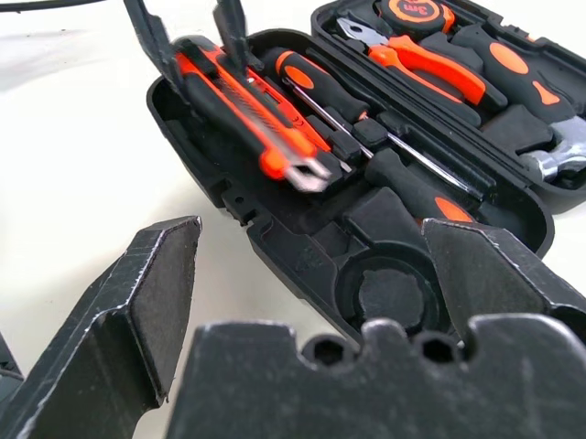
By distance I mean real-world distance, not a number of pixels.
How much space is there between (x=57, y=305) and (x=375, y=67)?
0.255 m

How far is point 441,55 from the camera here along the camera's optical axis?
0.274 m

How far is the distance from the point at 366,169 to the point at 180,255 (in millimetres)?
158

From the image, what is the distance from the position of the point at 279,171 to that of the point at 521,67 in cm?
20.9

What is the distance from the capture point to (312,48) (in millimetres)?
280

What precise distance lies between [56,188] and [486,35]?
0.344 m

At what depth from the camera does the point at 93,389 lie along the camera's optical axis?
0.057 metres

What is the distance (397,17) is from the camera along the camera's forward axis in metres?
0.301

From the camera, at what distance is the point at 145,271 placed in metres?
0.066

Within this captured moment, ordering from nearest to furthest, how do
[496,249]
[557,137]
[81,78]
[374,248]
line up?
1. [496,249]
2. [374,248]
3. [557,137]
4. [81,78]

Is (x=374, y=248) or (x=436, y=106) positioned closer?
(x=374, y=248)

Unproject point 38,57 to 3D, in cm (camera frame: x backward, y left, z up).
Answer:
(-30.6, 21.4, 13.7)

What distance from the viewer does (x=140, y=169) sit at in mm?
241

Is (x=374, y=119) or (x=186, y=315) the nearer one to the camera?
(x=186, y=315)

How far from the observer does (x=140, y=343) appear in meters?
0.062

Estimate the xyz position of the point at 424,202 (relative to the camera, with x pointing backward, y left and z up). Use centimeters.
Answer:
(-20.0, -7.5, 0.8)

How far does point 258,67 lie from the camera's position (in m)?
0.265
